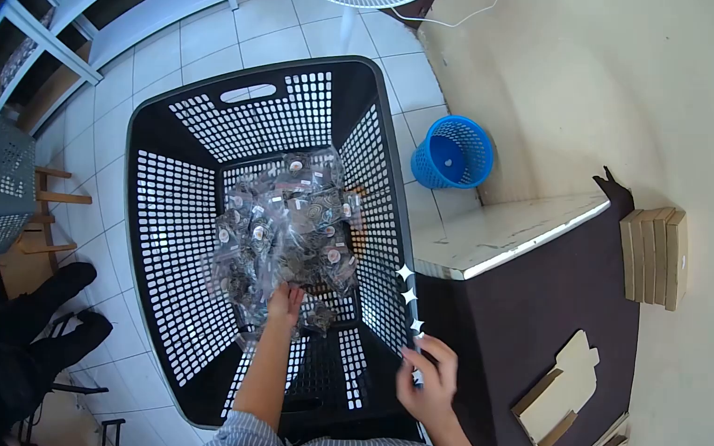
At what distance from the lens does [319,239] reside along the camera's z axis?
63.2cm

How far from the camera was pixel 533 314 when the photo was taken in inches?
16.14

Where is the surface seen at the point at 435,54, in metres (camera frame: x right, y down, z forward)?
(0.347, -0.790, 1.135)

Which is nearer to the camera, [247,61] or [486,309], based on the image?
[486,309]

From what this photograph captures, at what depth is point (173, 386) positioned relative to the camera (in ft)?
1.135

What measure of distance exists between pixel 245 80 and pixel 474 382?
0.644m

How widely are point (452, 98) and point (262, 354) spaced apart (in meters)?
1.222

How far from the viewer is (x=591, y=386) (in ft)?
1.427

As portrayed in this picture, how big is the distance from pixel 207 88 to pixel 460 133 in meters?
0.898

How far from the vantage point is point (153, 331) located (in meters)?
0.345

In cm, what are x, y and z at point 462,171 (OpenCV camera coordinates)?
(44.5, -22.2, 115.8)

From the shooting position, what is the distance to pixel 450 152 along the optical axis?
47.41 inches

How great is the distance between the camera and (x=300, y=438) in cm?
36.4

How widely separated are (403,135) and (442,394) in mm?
1116

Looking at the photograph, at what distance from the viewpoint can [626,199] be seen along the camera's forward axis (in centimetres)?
45.9

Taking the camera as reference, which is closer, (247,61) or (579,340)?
(579,340)

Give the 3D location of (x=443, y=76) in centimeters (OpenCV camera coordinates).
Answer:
(37.9, -67.5, 114.9)

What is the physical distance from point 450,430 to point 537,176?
2.796ft

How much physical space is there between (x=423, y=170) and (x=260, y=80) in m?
0.774

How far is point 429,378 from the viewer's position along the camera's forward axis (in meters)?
0.271
